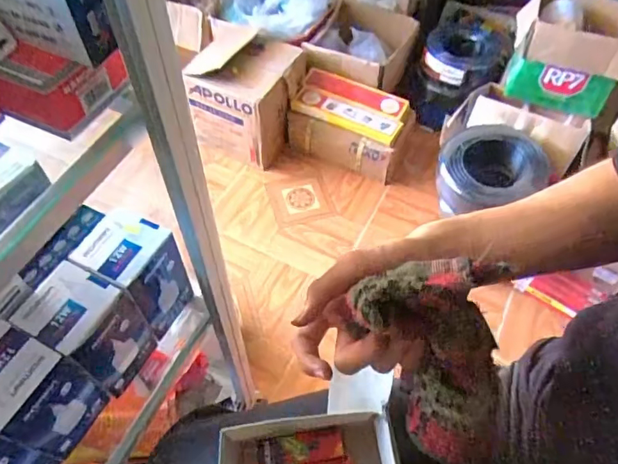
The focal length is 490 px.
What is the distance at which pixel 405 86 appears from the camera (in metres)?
1.489

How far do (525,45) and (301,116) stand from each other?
0.584 metres

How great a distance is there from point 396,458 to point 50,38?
40.5 centimetres

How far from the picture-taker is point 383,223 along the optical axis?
1.389 metres

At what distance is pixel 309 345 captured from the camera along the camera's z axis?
0.389 meters

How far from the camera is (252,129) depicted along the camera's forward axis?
1.346 m

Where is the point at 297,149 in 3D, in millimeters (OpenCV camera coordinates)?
(-33, -238, 1419)

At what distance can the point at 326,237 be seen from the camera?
1319mm

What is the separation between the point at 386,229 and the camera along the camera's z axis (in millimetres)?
1378

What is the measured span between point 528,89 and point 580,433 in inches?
39.19

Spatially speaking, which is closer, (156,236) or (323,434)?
(323,434)

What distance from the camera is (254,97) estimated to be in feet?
4.428

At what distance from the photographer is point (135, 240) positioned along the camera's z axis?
57.3cm

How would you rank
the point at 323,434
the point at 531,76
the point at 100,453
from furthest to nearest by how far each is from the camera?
1. the point at 531,76
2. the point at 100,453
3. the point at 323,434

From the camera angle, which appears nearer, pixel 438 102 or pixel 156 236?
pixel 156 236

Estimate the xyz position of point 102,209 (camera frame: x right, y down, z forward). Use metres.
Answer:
(-0.266, -0.029, 0.634)

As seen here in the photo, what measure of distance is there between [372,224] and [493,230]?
955 millimetres

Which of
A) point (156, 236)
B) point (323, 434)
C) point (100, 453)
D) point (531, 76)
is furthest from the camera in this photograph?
point (531, 76)

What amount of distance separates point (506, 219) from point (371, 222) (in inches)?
37.74

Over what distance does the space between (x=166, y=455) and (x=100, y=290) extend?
519mm

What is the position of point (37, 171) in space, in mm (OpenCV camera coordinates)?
(-325, -72, 588)

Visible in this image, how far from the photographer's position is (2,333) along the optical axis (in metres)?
0.504
